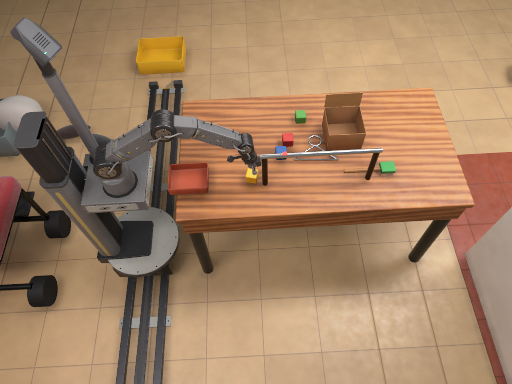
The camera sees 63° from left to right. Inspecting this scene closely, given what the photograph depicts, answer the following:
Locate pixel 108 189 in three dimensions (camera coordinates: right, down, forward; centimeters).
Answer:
(-65.5, -1.1, 186.7)

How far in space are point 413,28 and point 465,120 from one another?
108.9 centimetres

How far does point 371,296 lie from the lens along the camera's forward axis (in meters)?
2.488

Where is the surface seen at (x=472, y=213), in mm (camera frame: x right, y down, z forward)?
(1413, 140, 2742)

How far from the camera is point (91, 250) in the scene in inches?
106.18

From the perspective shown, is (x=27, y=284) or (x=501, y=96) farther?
(x=501, y=96)

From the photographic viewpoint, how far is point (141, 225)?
2.481 meters

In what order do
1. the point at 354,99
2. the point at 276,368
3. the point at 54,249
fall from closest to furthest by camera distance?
1. the point at 354,99
2. the point at 276,368
3. the point at 54,249

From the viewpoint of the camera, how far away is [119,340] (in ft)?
7.868

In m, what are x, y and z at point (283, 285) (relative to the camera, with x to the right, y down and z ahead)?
(0.166, 0.565, 2.539)

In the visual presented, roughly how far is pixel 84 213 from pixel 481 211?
240.8 centimetres

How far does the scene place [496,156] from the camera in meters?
2.971

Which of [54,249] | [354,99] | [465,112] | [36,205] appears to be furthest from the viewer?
[465,112]

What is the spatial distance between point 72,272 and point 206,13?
2.624m

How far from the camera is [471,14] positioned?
149.92 inches

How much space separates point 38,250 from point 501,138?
3305 mm

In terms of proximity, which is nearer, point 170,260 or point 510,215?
point 510,215

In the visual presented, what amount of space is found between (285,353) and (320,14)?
2.994 meters

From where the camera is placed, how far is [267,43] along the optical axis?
368.4cm

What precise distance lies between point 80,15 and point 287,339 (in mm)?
3488

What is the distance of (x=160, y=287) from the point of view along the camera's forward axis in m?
2.513

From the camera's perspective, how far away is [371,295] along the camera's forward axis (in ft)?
8.172

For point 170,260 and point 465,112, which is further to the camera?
point 465,112
